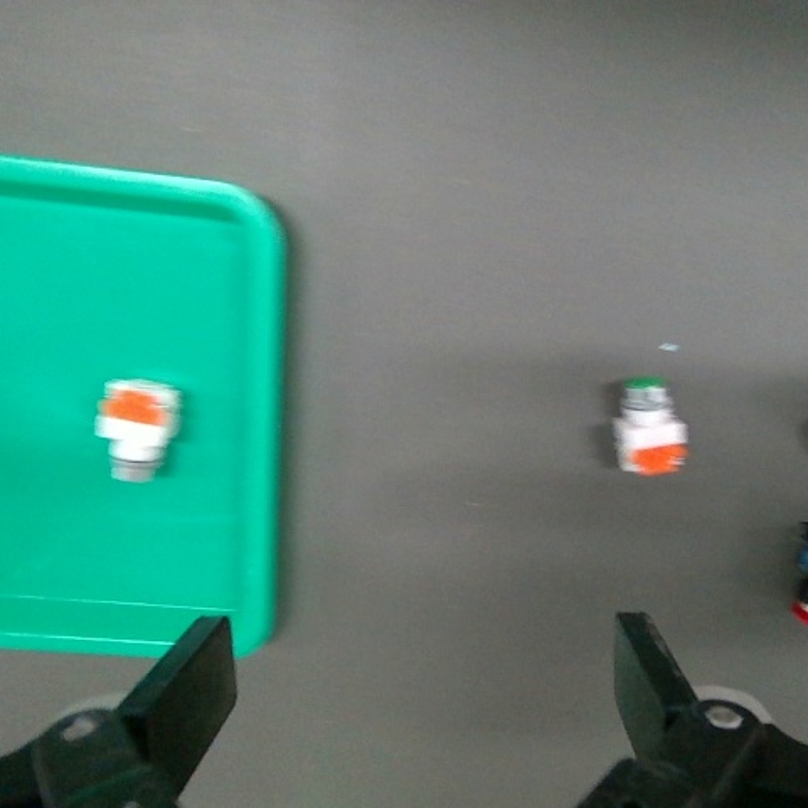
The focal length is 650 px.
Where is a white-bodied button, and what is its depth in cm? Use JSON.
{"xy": [137, 428], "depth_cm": 41.7}
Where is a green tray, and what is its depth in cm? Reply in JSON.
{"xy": [253, 421], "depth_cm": 42.2}
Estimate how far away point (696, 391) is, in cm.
46.1
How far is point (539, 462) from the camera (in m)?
0.470
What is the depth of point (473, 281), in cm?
43.1
